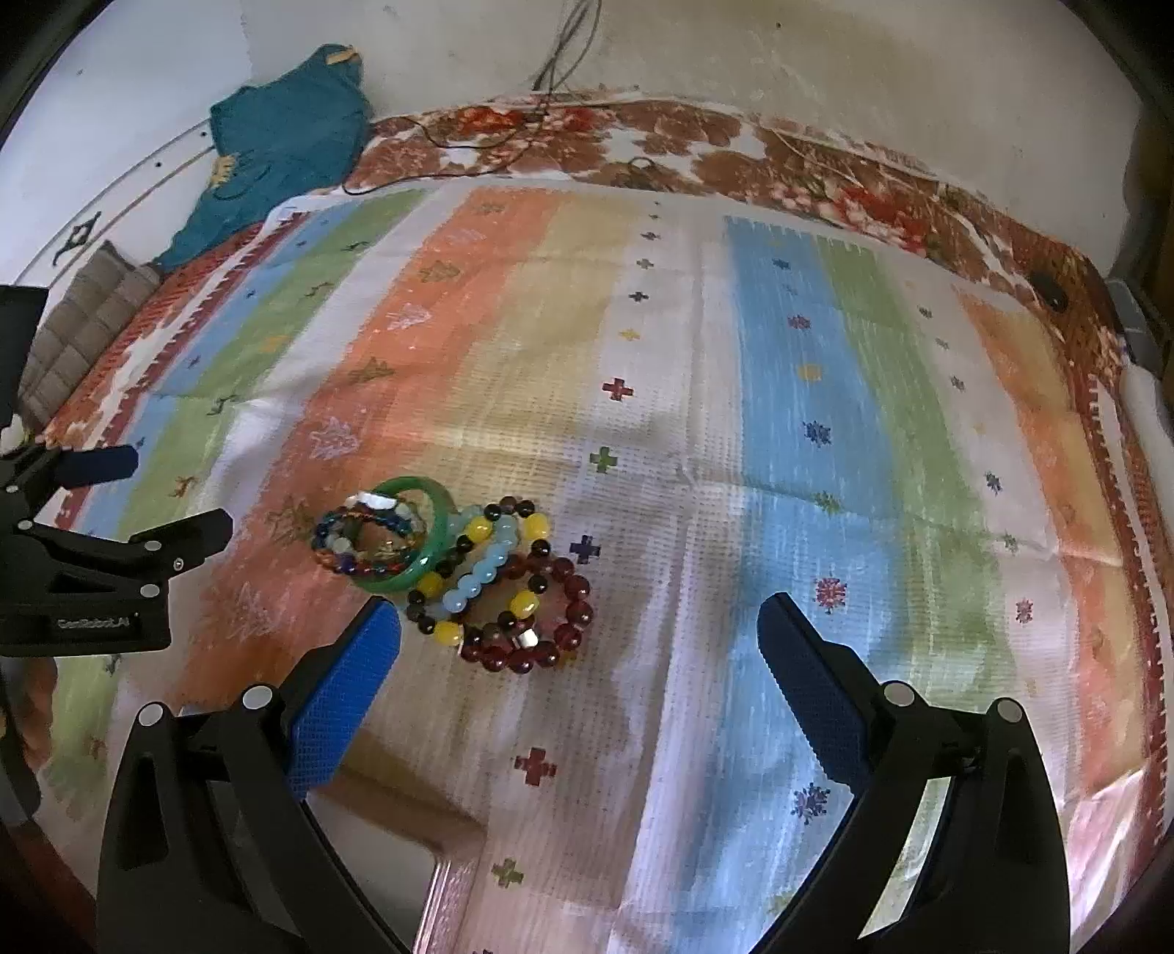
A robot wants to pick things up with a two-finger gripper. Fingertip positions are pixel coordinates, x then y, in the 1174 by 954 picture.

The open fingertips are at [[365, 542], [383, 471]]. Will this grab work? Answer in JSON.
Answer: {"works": true}

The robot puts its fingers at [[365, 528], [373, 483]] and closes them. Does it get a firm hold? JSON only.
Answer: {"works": true}

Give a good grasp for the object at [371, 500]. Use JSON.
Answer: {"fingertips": [[368, 528], [379, 484]]}

